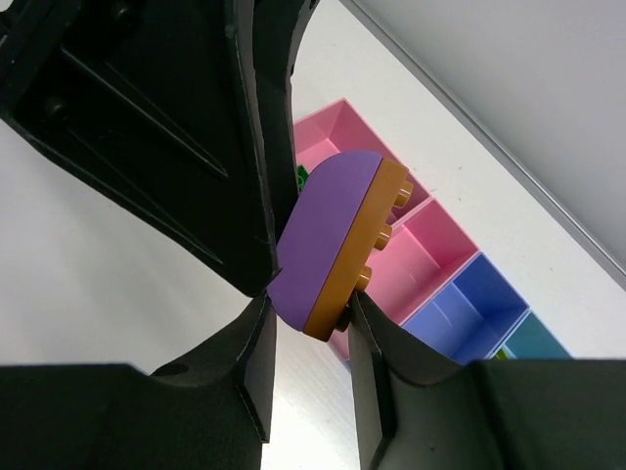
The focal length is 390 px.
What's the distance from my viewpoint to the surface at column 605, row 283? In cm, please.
52.5 centimetres
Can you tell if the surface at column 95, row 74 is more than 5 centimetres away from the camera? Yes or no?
Yes
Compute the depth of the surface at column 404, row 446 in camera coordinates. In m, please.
0.063 metres
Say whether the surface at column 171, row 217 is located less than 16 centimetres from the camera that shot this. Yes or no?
Yes
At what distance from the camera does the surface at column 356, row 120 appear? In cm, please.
43.3 centimetres
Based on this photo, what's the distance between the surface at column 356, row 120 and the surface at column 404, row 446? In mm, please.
407 millimetres
